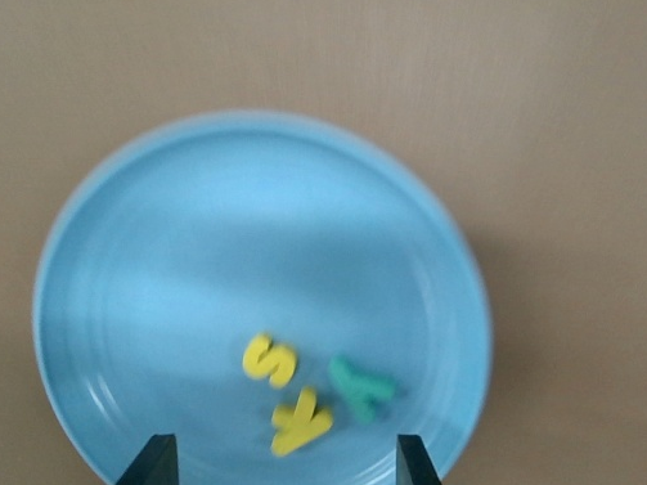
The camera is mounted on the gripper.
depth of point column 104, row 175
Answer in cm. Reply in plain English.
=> From where the picture was taken, point column 104, row 175 is about 20.3 cm away.
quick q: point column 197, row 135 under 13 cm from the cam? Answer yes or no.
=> no
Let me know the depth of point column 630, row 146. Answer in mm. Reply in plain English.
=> Along the camera's viewing axis, point column 630, row 146 is 206 mm out.
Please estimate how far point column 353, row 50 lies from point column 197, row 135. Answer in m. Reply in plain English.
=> Point column 353, row 50 and point column 197, row 135 are 0.073 m apart.
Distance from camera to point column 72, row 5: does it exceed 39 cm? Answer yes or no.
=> no
